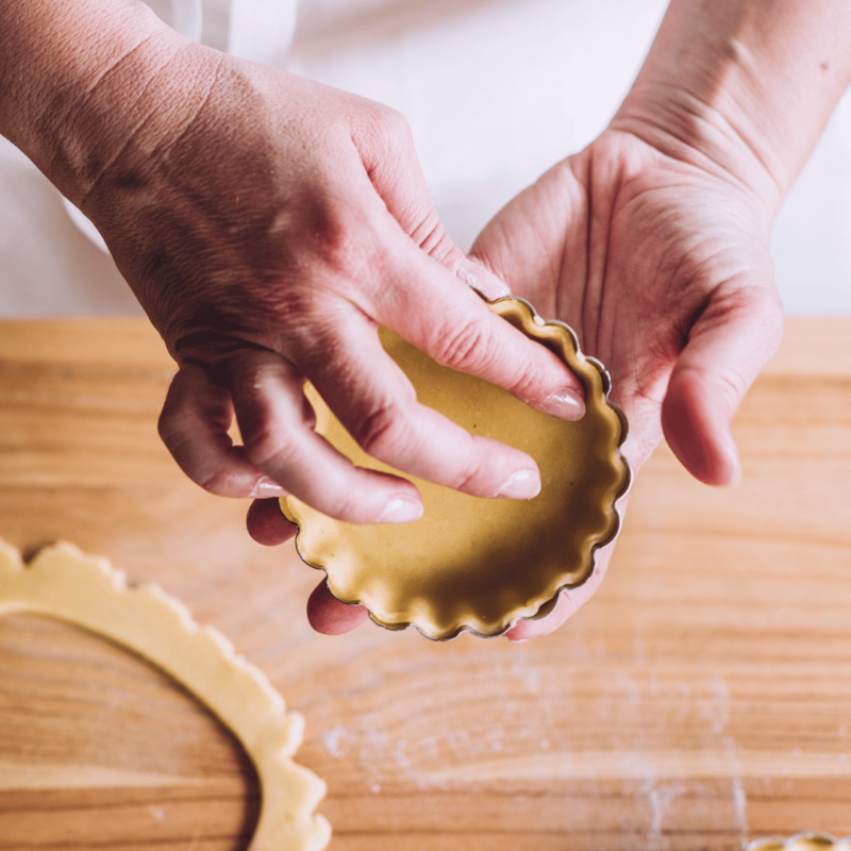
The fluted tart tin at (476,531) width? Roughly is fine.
About 10 cm across.

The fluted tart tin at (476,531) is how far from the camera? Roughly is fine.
Looks like 34 cm.

